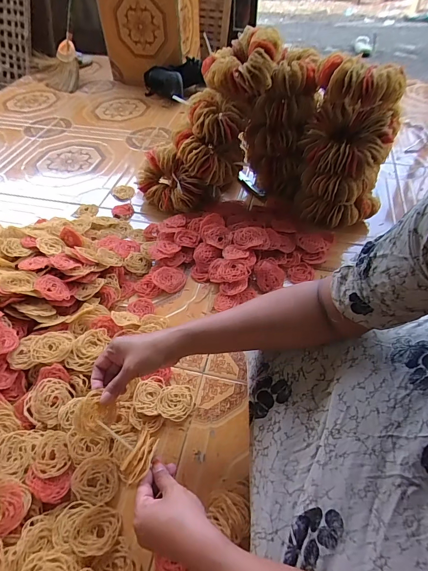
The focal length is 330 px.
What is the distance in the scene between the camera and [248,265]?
685 millimetres

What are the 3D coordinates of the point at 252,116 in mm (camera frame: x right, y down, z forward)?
(91, -394, 772)

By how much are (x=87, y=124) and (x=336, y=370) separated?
1244 mm

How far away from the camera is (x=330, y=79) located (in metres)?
0.646

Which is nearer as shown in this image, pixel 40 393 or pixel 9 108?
pixel 40 393

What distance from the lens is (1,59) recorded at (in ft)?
5.462

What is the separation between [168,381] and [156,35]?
136.4cm

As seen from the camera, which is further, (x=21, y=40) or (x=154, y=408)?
(x=21, y=40)

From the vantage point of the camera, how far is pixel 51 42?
1.804 meters

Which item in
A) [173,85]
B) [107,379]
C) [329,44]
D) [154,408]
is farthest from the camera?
[329,44]

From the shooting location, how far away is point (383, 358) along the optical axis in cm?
43.9

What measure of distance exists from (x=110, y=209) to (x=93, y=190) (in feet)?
0.376

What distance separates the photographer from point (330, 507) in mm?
362

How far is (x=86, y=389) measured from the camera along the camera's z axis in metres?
0.539

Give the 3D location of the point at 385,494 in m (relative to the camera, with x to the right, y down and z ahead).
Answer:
(0.187, 0.228, 0.360)

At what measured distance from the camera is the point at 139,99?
136.5cm

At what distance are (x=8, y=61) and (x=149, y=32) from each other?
0.862 meters

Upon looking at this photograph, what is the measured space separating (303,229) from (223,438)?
511 mm

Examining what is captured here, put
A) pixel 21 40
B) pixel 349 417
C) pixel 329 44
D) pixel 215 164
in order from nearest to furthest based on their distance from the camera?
pixel 349 417, pixel 215 164, pixel 21 40, pixel 329 44

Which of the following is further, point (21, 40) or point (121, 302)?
point (21, 40)

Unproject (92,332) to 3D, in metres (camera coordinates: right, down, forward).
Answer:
(-0.216, 0.083, 0.586)

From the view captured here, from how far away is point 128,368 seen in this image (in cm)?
43.7

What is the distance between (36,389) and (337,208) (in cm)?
70.6
